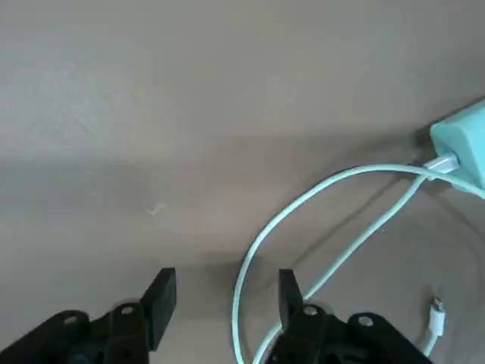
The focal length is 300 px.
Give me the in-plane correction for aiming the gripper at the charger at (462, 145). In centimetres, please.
right 12.2, then up 7.2

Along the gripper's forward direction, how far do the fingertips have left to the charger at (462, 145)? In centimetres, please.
0.7

